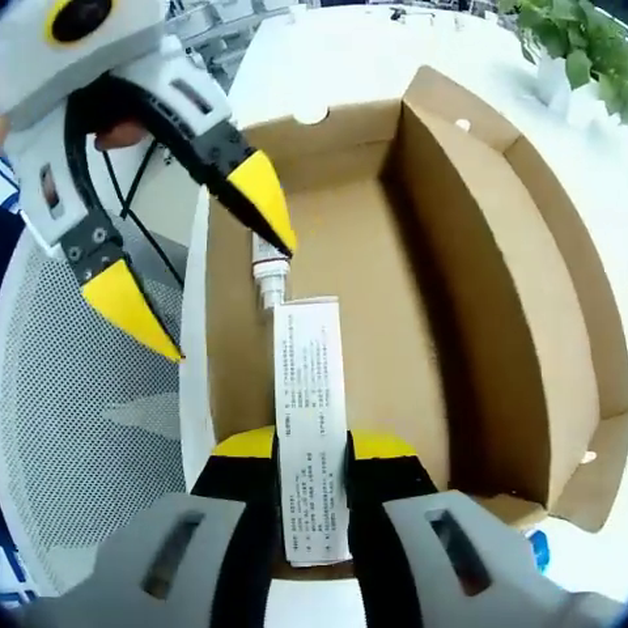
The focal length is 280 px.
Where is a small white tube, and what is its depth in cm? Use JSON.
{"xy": [272, 267], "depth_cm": 20.1}
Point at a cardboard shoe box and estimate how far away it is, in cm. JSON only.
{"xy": [449, 242], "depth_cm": 16.9}
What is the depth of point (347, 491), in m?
0.087
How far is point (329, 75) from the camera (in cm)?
35.8
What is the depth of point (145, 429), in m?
0.207
